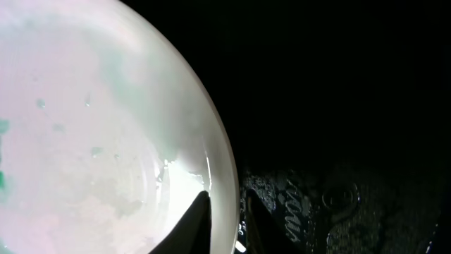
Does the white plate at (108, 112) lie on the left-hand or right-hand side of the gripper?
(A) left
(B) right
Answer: A
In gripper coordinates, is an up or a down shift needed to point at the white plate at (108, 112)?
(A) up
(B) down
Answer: A
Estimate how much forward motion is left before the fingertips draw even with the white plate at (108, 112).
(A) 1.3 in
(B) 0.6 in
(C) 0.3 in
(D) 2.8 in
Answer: A
